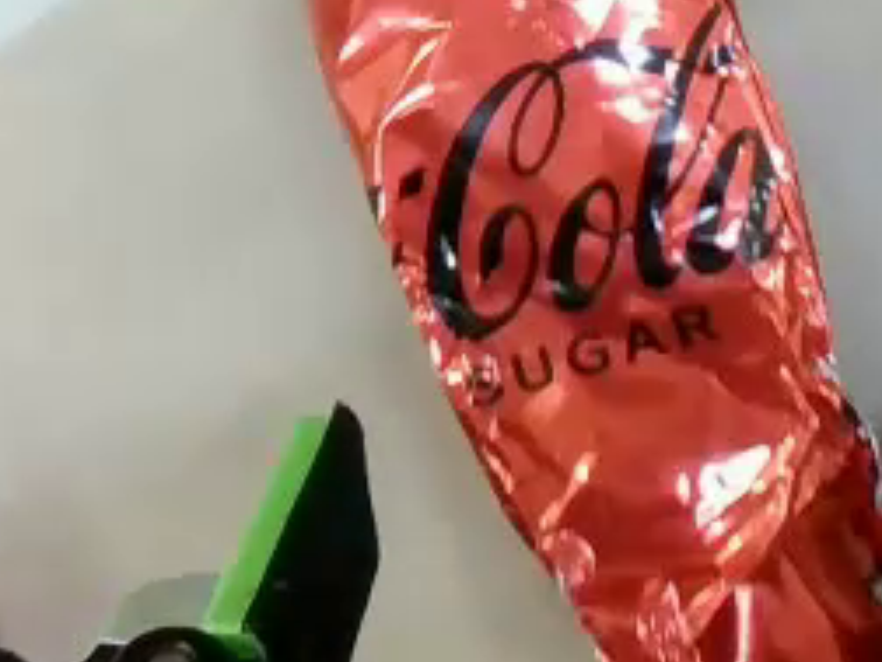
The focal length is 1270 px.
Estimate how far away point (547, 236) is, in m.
0.129
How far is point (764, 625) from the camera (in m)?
0.129
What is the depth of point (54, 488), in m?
0.175
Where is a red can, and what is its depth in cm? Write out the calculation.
Position in the image: (649, 376)
Edge pixels: (465, 422), (822, 289)
Span in the image = √((822 - 465)² + (422 - 289)²) = 381 px
Actual span ≈ 4.1 cm
Depth = focal length × actual span / span in the image = 1270 × 4.1 / 381 = 13.7 cm
